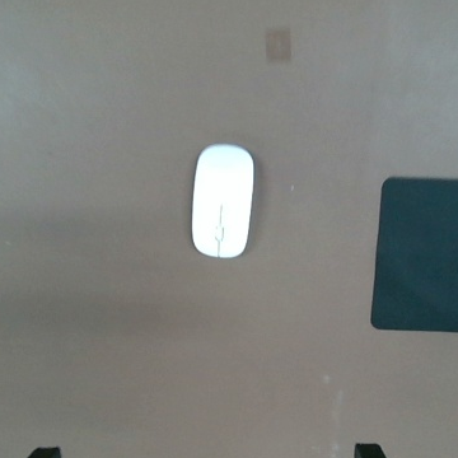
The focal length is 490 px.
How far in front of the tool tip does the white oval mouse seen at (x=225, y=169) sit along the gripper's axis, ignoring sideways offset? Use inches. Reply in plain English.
Around 13.3 inches forward.
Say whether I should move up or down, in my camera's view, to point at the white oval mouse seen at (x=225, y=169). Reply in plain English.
Shift up, then it points at the white oval mouse seen at (x=225, y=169).
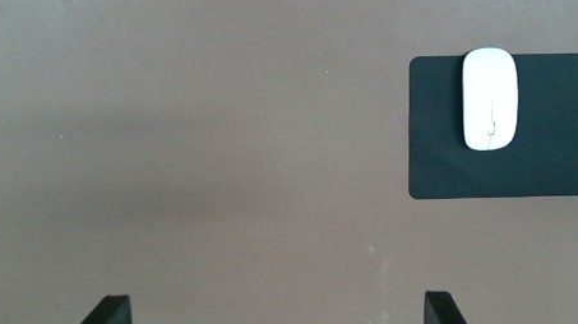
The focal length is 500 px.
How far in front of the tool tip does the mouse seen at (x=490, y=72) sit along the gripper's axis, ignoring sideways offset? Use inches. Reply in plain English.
Around 14.6 inches forward.
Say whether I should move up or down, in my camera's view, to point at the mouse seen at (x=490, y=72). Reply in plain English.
Shift up, then it points at the mouse seen at (x=490, y=72).
